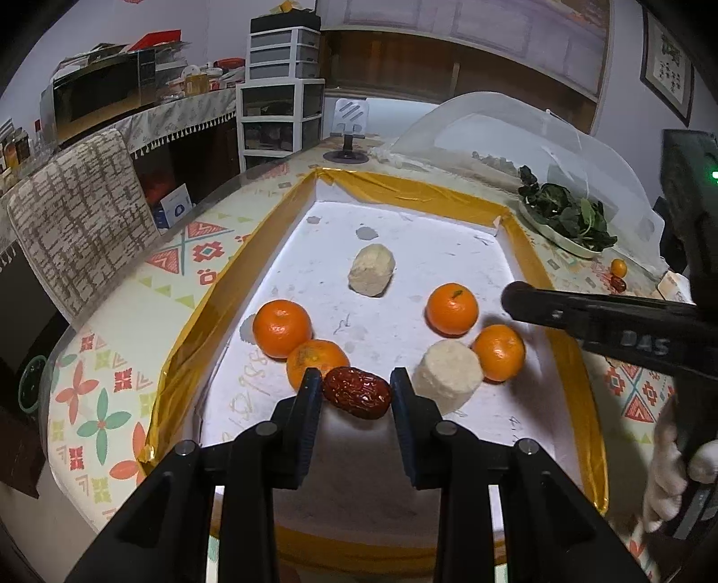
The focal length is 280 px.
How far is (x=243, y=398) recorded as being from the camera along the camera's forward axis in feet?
0.461

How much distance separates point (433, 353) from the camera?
13.9 cm

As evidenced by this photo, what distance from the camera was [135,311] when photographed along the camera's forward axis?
0.572 ft

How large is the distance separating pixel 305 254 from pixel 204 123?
131.2 cm

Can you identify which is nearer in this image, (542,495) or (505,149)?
(542,495)

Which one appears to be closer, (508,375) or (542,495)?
(542,495)

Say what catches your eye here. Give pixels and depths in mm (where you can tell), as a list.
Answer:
- yellow-rimmed white tray (413, 197): 292 mm
- red date (357, 393): 110 mm
- orange (618, 268)

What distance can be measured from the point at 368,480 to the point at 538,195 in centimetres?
43.6

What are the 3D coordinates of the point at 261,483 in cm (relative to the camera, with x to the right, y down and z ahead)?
(-2.3, 4.4, 5.4)

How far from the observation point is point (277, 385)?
0.491ft

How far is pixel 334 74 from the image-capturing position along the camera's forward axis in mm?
1207

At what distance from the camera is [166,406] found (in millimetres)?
96

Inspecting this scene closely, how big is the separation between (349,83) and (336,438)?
1752 millimetres

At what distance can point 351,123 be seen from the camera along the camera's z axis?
392 mm

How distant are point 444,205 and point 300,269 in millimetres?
182

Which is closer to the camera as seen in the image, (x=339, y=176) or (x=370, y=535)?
(x=370, y=535)

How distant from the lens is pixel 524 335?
0.193m

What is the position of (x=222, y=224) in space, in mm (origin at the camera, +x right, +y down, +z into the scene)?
(-146, -86, 267)
